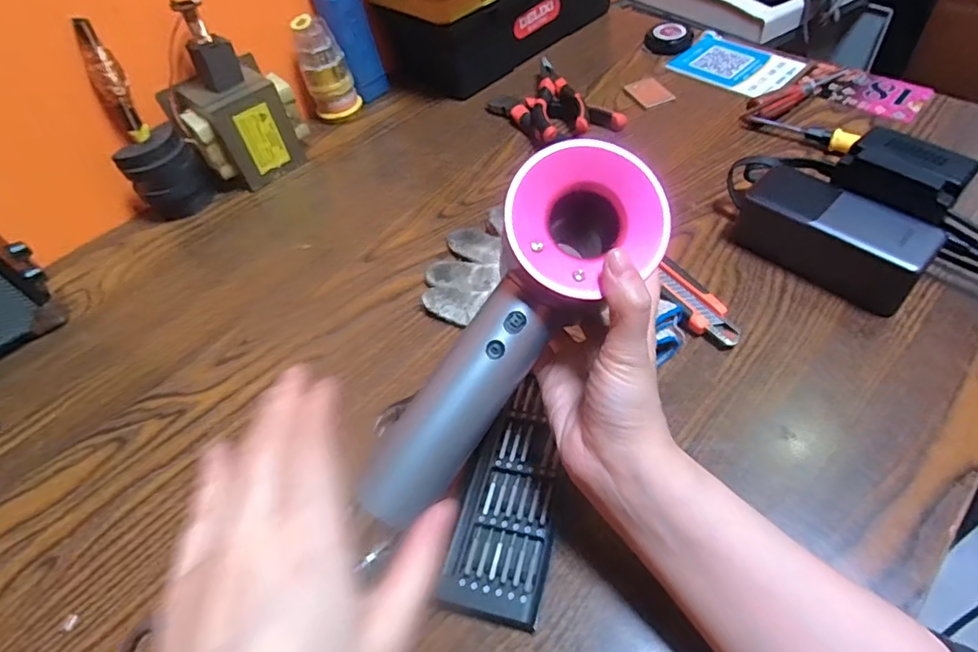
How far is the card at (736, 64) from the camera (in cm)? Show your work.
Endpoints: (665, 67), (807, 63)
True size ≈ 16.3 cm
Apparent size = √((807 - 665)² + (67 - 63)²) = 142 px
Focal length ≈ 550 px
Distance from the camera = focal length × true size / apparent size = 550 × 16.3 / 142 = 63.1 cm
